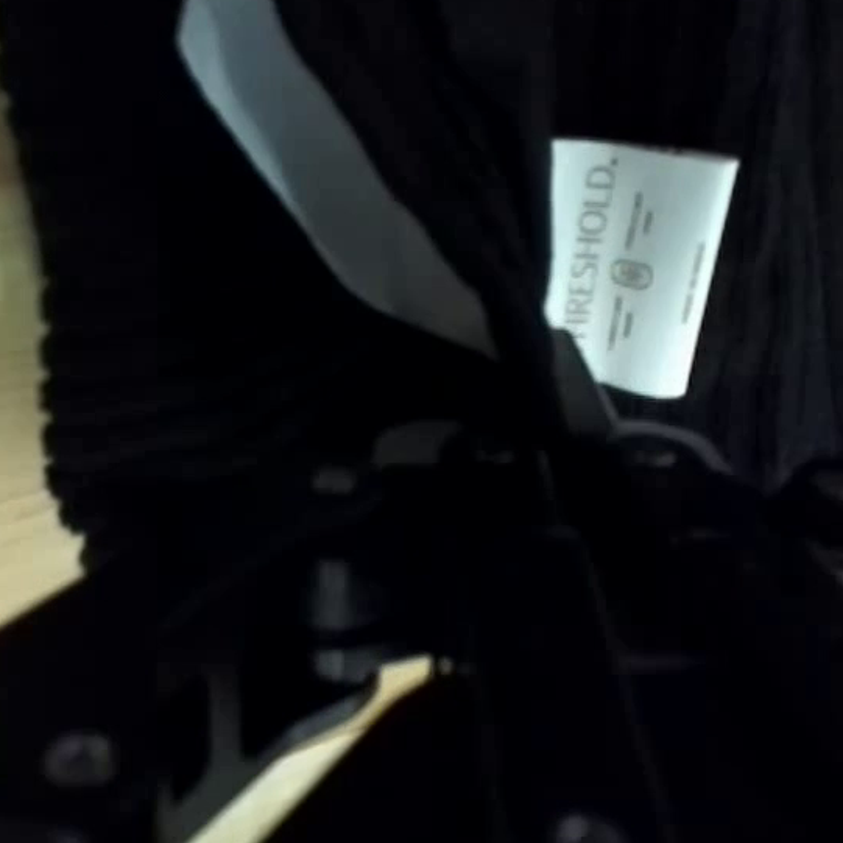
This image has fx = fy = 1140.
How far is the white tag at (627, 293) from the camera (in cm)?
18.0
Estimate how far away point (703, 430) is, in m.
0.187
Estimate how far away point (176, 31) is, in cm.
14.4
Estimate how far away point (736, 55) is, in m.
0.160
